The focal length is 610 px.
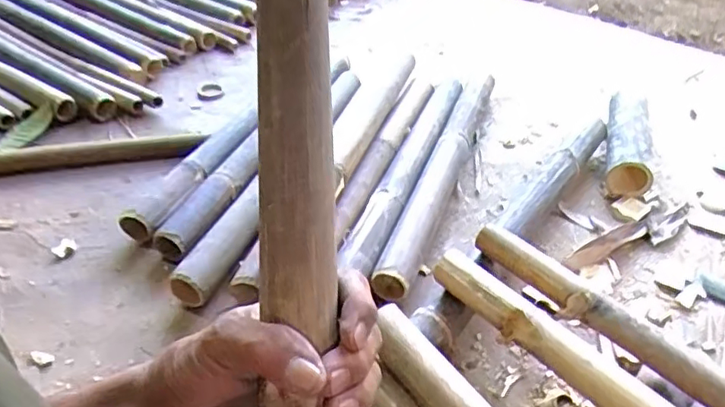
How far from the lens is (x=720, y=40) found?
6.540 ft

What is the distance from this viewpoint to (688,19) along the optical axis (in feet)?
6.83

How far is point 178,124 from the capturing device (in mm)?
1183

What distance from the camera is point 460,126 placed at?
3.535 ft

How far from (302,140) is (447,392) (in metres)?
0.37

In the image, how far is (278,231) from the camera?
0.33 metres

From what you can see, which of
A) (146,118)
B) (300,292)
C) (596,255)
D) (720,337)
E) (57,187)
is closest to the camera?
(300,292)

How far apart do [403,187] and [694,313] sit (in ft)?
1.43

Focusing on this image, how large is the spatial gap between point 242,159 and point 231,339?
0.69 metres

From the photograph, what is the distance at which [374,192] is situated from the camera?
0.91 metres

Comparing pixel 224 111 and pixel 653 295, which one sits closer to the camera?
pixel 653 295

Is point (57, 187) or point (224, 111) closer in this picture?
point (57, 187)

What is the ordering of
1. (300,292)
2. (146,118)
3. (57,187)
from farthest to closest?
(146,118) → (57,187) → (300,292)

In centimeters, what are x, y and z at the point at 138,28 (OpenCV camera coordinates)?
(-51.7, -40.5, 139.9)

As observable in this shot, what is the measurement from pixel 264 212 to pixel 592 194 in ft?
2.66

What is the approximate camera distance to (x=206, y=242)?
81.5 cm

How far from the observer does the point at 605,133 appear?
1070mm

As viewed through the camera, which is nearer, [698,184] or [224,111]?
[698,184]

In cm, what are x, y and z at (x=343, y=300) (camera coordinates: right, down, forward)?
(-1.0, 5.3, 33.3)

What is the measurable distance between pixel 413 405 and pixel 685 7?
6.777ft

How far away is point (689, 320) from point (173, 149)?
836 mm

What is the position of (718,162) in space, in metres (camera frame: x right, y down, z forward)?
(0.640, -0.074, 1.089)

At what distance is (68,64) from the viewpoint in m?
1.27
